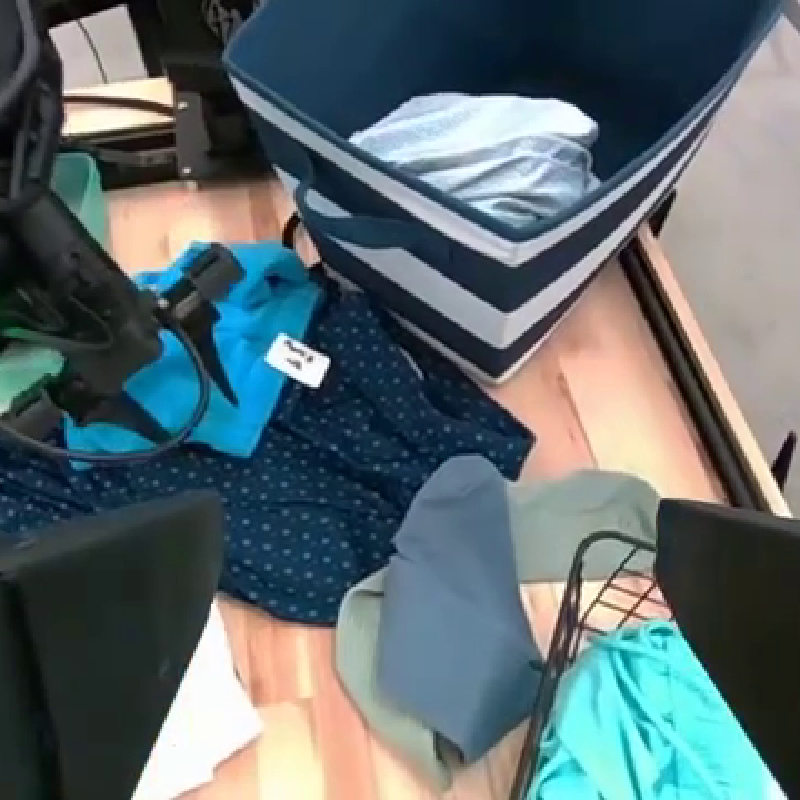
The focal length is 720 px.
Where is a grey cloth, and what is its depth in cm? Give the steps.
Pixel: (596, 501)
Opposite edges: (377, 734), (565, 478)
Size in pixels = √((565 − 377)² + (734 − 478)²) = 318 px
Physical size ≈ 24.3 cm
Depth = focal length × physical size / size in pixels = 720 × 24.3 / 318 = 55.0 cm
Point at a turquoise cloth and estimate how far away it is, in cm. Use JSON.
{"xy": [645, 736], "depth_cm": 41.8}
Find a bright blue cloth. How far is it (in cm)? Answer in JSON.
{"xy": [270, 303], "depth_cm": 64.3}
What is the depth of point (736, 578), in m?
0.09
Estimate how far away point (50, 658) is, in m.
0.06
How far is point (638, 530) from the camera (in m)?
0.57
